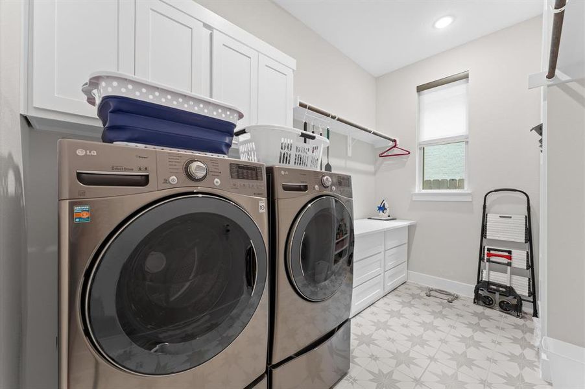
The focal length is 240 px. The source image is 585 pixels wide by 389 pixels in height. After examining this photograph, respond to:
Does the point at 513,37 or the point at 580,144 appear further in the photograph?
the point at 513,37

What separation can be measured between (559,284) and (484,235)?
1.64 m

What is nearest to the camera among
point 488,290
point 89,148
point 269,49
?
point 89,148

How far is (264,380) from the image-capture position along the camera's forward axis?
1048 mm

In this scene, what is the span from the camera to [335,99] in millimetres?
2828

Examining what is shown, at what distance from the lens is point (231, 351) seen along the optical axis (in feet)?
2.96

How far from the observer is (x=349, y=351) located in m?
1.50

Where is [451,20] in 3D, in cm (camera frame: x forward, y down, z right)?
(241, -173, 158)

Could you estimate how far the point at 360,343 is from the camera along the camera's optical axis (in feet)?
6.03

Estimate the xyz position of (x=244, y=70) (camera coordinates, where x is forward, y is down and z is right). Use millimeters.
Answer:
(1550, -793, -304)

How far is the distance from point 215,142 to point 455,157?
2.98 m

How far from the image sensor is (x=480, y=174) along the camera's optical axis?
8.75ft

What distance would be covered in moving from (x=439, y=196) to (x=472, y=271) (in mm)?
885

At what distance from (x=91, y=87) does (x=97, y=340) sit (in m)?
0.83

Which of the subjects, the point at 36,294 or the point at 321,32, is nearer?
the point at 36,294

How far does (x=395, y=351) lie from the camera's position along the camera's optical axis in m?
1.74

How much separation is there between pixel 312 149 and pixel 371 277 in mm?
1559

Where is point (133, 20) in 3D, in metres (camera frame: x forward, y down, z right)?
(1.10, -0.79, -0.72)

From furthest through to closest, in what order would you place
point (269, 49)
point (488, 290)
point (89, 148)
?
1. point (488, 290)
2. point (269, 49)
3. point (89, 148)

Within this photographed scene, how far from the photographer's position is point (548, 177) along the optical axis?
3.79 ft

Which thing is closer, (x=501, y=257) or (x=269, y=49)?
(x=269, y=49)

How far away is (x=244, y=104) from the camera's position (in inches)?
60.9

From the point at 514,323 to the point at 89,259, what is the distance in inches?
118
